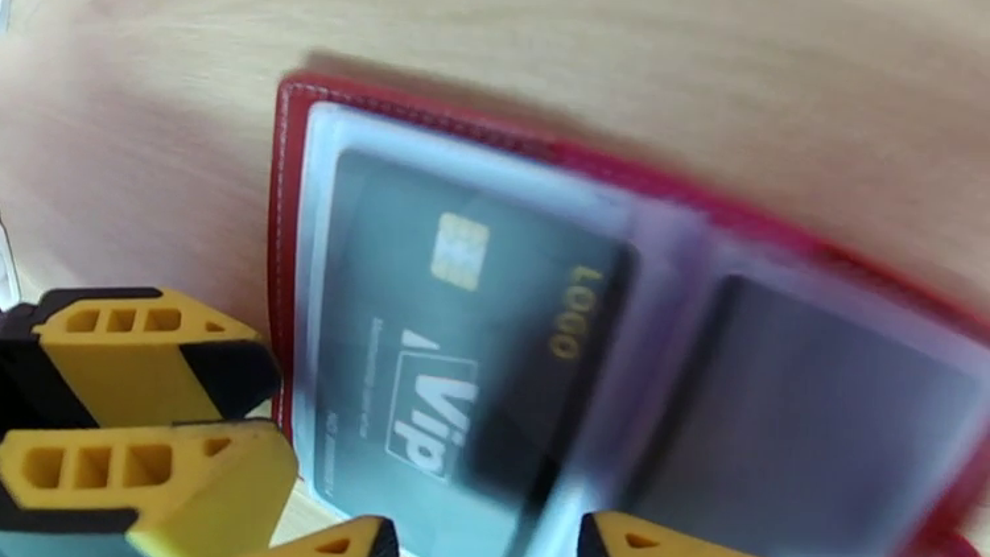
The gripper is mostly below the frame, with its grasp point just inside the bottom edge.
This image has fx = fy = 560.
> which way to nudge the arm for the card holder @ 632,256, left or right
right
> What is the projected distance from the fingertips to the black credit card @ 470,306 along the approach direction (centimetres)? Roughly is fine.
2
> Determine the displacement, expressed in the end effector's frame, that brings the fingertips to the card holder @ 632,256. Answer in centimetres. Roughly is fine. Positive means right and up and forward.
2, 5, 1
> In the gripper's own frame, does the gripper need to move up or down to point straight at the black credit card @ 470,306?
up
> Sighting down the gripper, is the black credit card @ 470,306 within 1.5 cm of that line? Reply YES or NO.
NO
